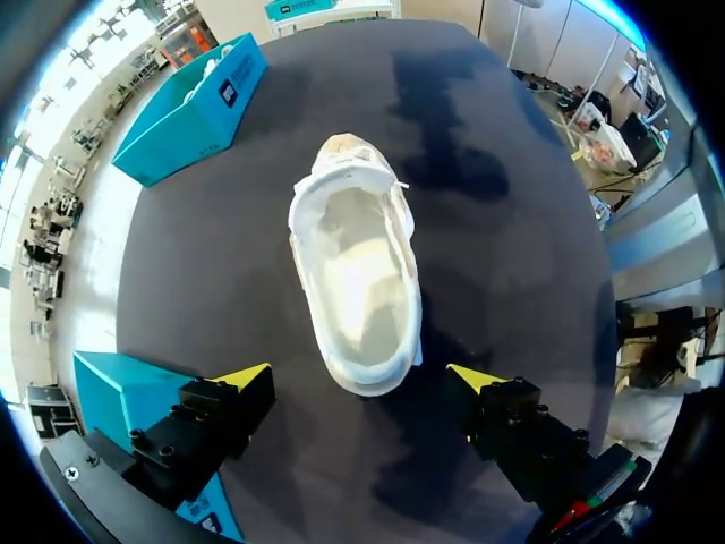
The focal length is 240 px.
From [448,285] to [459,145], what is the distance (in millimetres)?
213

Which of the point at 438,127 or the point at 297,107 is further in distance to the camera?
the point at 297,107

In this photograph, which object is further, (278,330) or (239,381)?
(278,330)

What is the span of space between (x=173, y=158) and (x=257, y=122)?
0.20m

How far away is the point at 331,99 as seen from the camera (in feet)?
1.16

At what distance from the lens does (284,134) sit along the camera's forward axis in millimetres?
344

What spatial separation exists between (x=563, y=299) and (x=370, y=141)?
1.153 feet

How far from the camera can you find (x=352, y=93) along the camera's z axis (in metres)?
0.35

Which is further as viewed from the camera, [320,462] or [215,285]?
[215,285]

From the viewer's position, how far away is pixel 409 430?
22.7 cm

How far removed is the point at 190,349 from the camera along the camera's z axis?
282mm

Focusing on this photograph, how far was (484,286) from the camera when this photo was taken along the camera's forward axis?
250mm

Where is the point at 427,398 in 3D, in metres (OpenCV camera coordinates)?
(0.074, 0.133, 0.233)

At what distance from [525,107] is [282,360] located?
24.13 inches

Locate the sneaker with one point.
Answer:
[357, 266]

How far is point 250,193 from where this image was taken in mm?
323

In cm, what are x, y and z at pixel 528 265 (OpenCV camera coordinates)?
(21.0, -1.5, 24.7)

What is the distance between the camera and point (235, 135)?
0.37 m
